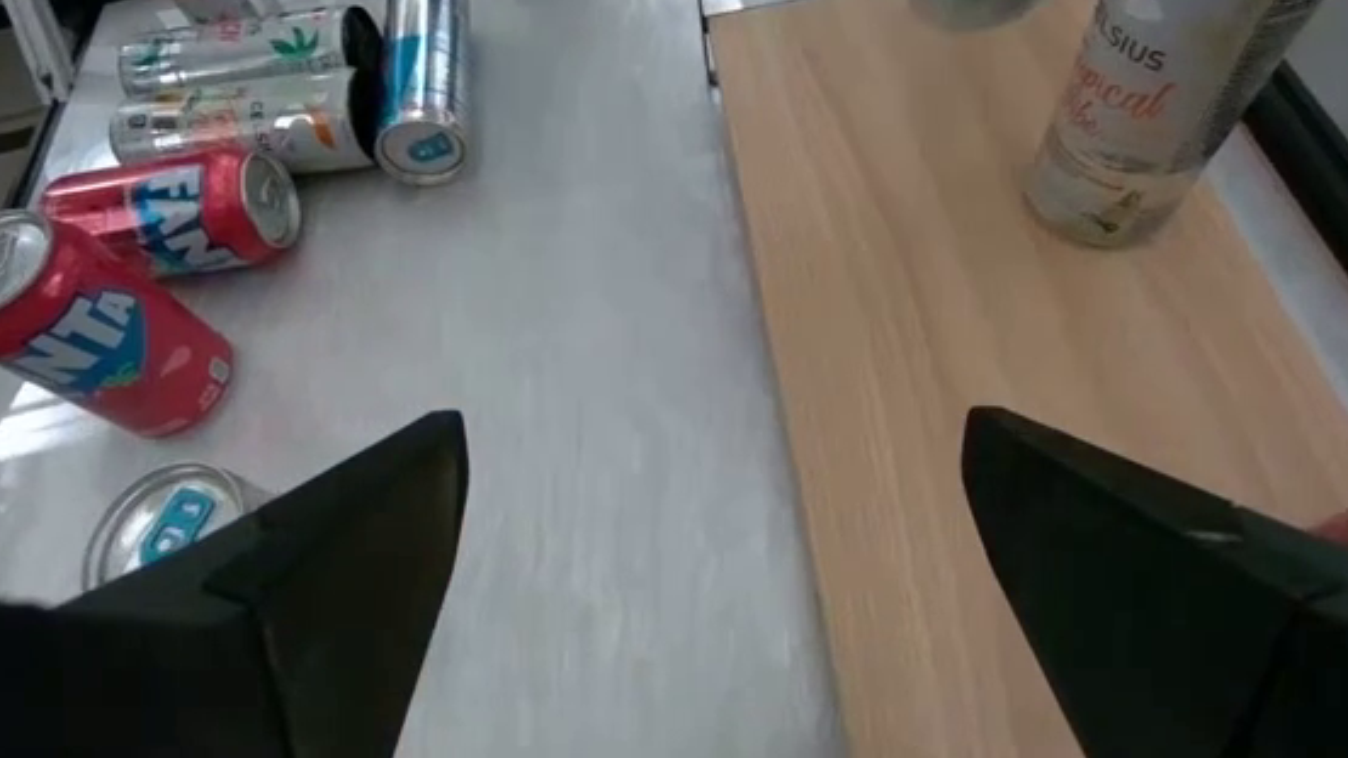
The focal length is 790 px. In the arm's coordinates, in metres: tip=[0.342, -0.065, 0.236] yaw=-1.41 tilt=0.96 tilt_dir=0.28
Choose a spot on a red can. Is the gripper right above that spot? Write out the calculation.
Red can: pixel (44, 304)
Spot straight below the gripper: (778, 716)
Error right in the picture ≈ -0.277 m
Error up in the picture ≈ 0.139 m
Picture right, in the arm's axes = (cos(yaw), sin(yaw)) = (cos(-1.41), sin(-1.41)) = (0.160, -0.987)
Picture up, in the arm's axes = (-sin(yaw), cos(yaw)) = (0.987, 0.160)
Move = error right · picture right + error up · picture up = -0.277 · (0.160, -0.987) + 0.139 · (0.987, 0.160) = (0.093, 0.296) m
Goal = tip + move = (0.342, -0.065) + (0.093, 0.296) = (0.435, 0.231) m
Distance to move = √(0.093² + 0.296²) = 0.310 m
Lined up (within 0.02 m)? 0.310 ≥ 0.02, so no
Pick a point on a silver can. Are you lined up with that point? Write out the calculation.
Silver can: pixel (190, 496)
Spot straight below the gripper: (778, 716)
Error right in the picture ≈ -0.172 m
Error up in the picture ≈ 0.047 m
Picture right, in the arm's axes = (cos(yaw), sin(yaw)) = (cos(-1.41), sin(-1.41)) = (0.160, -0.987)
Picture up, in the arm's axes = (-sin(yaw), cos(yaw)) = (0.987, 0.160)
Move = error right · picture right + error up · picture up = -0.172 · (0.160, -0.987) + 0.047 · (0.987, 0.160) = (0.019, 0.177) m
Goal = tip + move = (0.342, -0.065) + (0.019, 0.177) = (0.361, 0.112) m
Distance to move = √(0.019² + 0.177²) = 0.178 m
Lined up (within 0.02 m)? 0.178 ≥ 0.02, so no
